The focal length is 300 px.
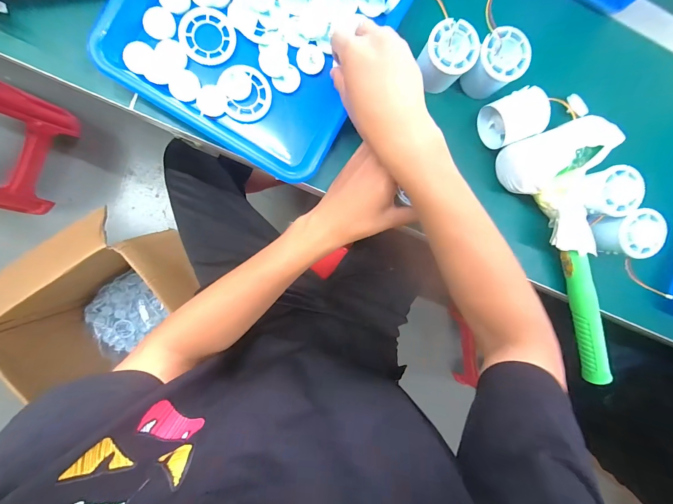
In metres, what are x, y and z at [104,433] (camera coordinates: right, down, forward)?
(-0.166, 0.131, 0.215)

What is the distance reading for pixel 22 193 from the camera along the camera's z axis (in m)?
0.902

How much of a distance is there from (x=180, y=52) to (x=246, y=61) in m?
0.069

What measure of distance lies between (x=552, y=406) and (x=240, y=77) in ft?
1.408

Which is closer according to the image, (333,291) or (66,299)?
(333,291)

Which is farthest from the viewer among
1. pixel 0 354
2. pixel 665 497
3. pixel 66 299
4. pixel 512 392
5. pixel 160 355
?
pixel 66 299

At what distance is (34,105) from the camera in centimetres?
82.0

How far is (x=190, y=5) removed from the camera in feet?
1.049

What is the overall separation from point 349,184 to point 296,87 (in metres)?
0.135

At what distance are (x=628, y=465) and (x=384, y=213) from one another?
0.666 m

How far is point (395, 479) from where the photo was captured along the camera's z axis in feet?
0.749

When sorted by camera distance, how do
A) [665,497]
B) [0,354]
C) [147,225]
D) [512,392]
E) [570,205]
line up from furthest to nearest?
[147,225] → [0,354] → [665,497] → [570,205] → [512,392]

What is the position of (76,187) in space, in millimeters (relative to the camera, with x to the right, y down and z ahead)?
(-878, -218, 1009)

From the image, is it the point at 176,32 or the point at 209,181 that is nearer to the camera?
the point at 176,32

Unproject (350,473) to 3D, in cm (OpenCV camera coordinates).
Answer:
(1.1, 17.3, 23.4)

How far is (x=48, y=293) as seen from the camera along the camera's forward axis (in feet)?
2.252

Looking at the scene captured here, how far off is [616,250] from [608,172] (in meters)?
0.094

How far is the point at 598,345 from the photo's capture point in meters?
0.381

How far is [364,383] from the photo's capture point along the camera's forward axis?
1.086ft

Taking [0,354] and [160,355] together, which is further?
[0,354]

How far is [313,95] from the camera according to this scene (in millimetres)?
343

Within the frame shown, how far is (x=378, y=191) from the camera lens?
0.306 meters

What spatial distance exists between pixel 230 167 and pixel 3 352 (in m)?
0.648
